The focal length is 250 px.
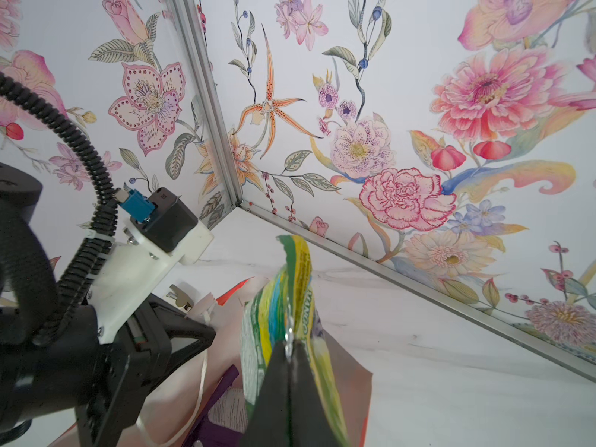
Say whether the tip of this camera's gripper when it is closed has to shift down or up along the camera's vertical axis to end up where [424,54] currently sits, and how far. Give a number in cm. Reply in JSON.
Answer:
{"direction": "up", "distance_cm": 25.2}

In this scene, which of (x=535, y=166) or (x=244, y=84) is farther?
(x=244, y=84)

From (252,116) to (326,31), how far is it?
23.1cm

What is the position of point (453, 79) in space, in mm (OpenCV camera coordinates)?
(199, -174, 325)

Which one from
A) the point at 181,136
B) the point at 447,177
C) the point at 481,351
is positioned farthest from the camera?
the point at 181,136

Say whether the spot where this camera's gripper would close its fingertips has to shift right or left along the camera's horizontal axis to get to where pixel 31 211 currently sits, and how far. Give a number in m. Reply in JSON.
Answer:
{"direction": "left", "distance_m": 0.122}

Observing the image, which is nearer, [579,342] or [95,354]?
[95,354]

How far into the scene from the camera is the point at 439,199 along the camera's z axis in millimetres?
430

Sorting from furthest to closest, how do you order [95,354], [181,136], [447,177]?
[181,136] → [447,177] → [95,354]

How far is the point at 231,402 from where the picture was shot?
0.326 metres

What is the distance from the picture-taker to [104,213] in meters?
0.144

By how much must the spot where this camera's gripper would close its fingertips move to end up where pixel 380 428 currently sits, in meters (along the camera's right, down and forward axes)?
(0.122, 0.228, 0.280)

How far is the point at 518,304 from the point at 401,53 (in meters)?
0.442

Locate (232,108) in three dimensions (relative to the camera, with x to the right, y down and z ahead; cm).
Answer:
(-15.2, -24.6, 55.7)

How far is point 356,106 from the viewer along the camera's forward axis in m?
0.411

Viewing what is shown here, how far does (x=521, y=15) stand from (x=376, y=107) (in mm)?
173

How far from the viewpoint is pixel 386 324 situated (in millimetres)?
474

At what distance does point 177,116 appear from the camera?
52.5 cm

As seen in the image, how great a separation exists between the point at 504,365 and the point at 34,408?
0.567 metres

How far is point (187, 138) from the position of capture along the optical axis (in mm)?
564

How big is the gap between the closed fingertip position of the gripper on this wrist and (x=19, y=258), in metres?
0.116

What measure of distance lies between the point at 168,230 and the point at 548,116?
16.58 inches

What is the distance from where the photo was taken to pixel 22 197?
10.6 centimetres

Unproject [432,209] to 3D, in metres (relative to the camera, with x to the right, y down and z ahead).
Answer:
(0.233, -0.023, 0.447)

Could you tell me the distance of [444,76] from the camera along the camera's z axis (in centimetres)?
32.8

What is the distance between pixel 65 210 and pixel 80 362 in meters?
0.401

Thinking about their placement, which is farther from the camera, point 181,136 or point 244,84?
point 181,136
